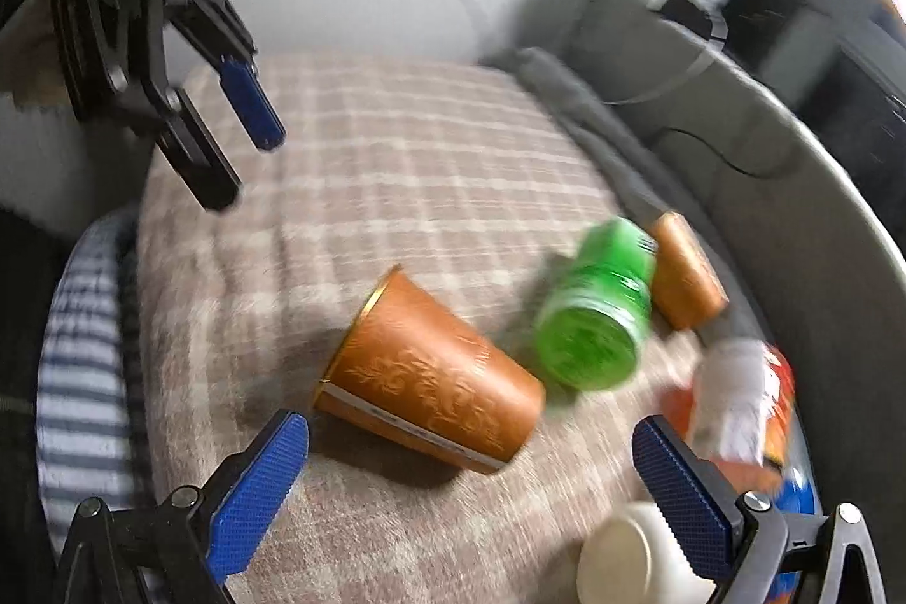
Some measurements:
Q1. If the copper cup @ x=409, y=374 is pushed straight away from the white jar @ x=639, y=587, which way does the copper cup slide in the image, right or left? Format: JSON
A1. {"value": "left"}

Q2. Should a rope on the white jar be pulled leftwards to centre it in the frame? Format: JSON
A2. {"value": "yes"}

